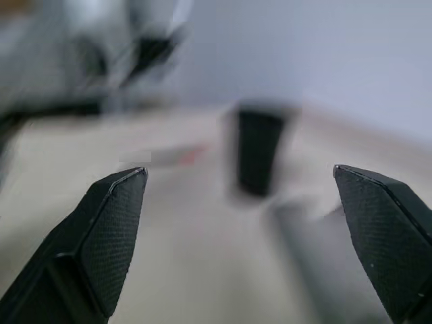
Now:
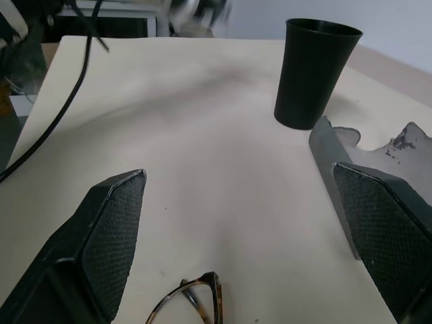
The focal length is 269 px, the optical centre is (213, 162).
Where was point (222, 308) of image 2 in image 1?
out of view
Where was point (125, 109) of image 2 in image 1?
hidden
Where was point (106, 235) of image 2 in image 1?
on the gripper
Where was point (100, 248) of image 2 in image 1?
on the gripper
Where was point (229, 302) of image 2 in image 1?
out of view
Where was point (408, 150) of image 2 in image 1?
hidden
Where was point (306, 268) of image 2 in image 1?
out of view
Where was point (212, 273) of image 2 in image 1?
out of view
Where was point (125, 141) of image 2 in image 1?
hidden
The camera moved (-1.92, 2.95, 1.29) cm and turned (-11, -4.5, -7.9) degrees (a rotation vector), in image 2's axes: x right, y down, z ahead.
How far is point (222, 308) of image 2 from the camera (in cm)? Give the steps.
Same point in image 1: out of view, so can't triangulate
Depth ≈ 16.0 cm
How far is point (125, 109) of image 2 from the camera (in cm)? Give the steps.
Same point in image 1: hidden, so can't triangulate
Depth ≈ 34.2 cm
